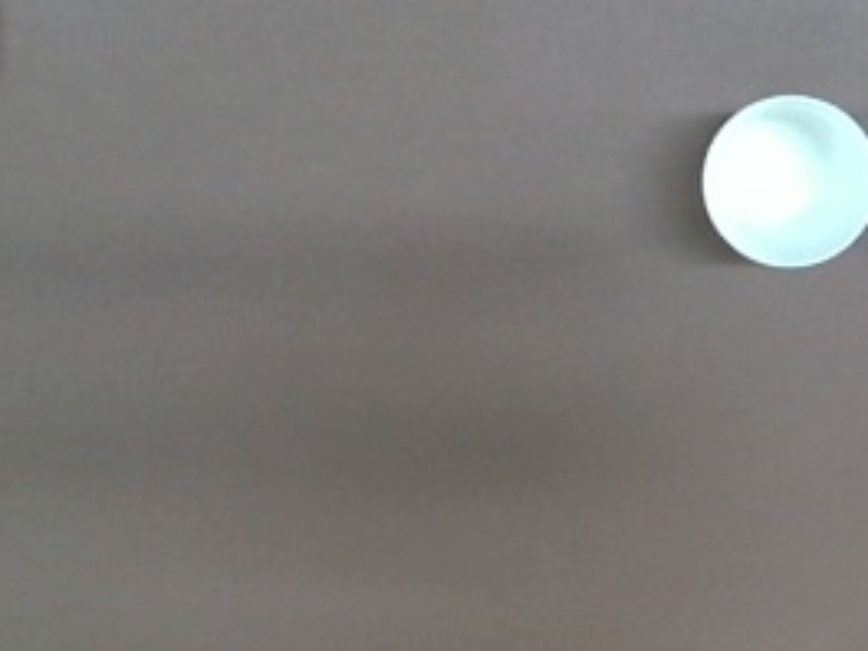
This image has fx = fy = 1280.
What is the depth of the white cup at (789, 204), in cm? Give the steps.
Actual span ~ 7.7 cm
Edge pixels: (789, 96), (789, 267)
Span in pixels = 267 - 96 = 171 px
Depth = focal length * actual span / span in pixels = 1280 * 7.7 / 171 = 57.6 cm
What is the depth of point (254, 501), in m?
0.690
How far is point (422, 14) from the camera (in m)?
0.637
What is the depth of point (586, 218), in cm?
65.2
